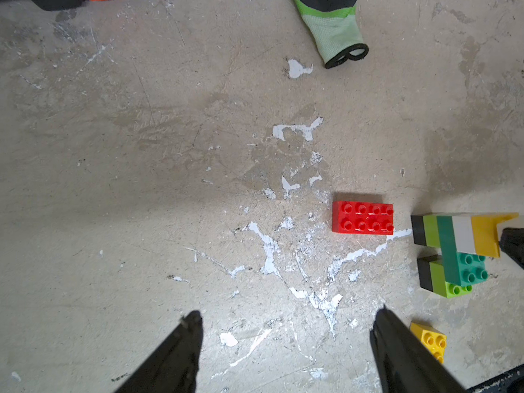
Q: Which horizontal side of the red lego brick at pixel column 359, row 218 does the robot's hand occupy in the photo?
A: left
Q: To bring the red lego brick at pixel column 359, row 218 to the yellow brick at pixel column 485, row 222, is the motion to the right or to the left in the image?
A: right
